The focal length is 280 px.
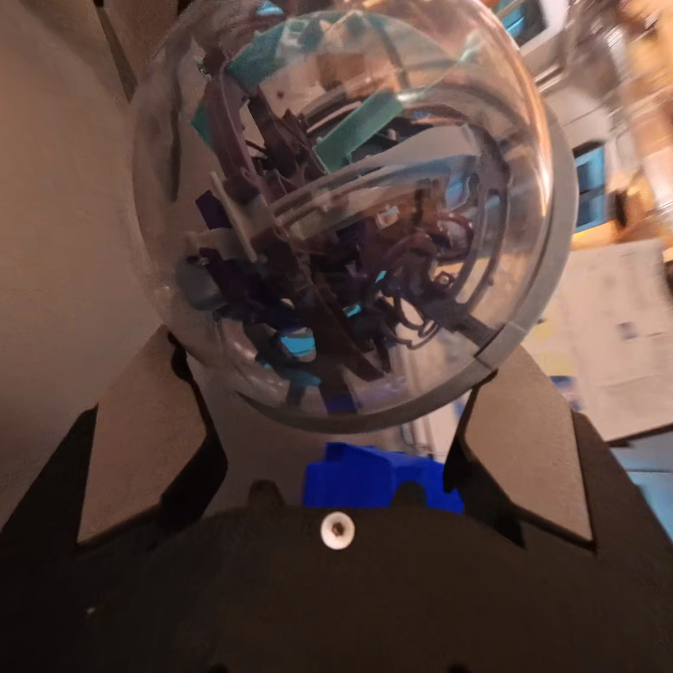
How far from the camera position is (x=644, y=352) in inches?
17.05

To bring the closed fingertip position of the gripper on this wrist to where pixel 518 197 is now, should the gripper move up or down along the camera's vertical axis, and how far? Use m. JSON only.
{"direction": "up", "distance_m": 0.024}

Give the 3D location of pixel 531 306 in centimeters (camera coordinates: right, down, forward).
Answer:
(5.5, -0.8, 8.0)

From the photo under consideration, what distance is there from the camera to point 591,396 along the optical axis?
0.408 meters

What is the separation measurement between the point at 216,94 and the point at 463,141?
0.234 ft

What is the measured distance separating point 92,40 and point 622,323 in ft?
2.257

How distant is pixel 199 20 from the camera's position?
85 mm

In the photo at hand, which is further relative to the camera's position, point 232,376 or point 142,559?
point 232,376

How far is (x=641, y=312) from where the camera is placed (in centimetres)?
44.5

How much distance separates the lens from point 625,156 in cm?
445.6

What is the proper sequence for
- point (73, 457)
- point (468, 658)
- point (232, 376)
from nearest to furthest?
point (468, 658) → point (73, 457) → point (232, 376)

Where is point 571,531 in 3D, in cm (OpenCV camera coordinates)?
(4.5, 3.7, 5.4)

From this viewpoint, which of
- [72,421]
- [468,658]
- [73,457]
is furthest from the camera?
[72,421]

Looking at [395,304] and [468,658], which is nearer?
[468,658]

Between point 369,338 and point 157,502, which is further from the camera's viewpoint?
point 369,338

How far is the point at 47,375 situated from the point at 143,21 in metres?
0.167

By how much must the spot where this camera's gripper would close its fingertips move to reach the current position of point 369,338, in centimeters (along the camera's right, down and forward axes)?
(1.0, 1.5, -6.6)

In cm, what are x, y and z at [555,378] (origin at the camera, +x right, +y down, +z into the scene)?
(31.8, 6.1, 41.0)

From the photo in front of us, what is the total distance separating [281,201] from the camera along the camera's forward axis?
0.078m

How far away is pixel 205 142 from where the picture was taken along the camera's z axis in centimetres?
8.2

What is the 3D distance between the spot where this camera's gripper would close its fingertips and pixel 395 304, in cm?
7.2

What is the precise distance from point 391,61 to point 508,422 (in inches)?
4.06

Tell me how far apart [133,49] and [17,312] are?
0.135m

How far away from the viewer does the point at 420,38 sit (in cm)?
7.7

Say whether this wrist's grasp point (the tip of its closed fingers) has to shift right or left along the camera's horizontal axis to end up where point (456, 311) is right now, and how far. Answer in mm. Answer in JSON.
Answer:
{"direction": "right", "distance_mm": 36}

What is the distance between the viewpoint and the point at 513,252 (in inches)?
3.12
